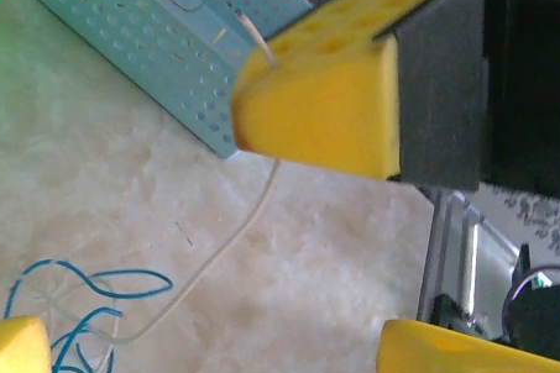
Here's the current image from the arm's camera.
Operator: is the light blue perforated plastic basket located at (161,14) on the right or left of the robot hand in this shot?
Robot: Left.
Operator: which way vertically in the image should the gripper go to move toward the light blue perforated plastic basket located at (161,14), down or up?
Robot: Up.
